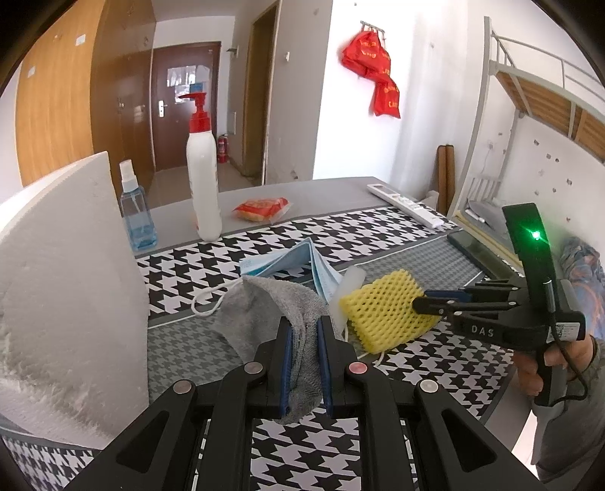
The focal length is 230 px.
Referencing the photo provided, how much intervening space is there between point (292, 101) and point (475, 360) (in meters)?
1.702

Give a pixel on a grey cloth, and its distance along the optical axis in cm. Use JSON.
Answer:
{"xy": [265, 302], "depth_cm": 13.5}

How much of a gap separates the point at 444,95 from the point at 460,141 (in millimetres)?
579

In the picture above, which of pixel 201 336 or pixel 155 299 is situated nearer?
pixel 201 336

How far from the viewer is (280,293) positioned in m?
0.124

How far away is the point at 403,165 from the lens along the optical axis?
1.682 m

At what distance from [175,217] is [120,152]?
1.591 metres

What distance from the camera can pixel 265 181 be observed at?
2.113 meters

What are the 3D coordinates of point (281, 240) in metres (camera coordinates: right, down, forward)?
(-0.032, -0.031, 0.320)

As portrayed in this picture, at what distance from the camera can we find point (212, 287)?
23.9 centimetres

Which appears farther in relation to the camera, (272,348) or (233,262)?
(233,262)

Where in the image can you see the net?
(382,310)

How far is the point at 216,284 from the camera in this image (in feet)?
0.801

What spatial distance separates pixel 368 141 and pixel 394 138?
0.904 ft

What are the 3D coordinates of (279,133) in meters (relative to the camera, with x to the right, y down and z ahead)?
(-0.195, -1.023, 1.625)

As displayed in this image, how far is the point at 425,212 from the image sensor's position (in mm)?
416

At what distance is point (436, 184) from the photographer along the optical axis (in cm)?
206.3

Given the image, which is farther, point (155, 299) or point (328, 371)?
point (155, 299)

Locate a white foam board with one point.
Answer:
(68, 283)

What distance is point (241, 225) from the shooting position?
0.342 meters
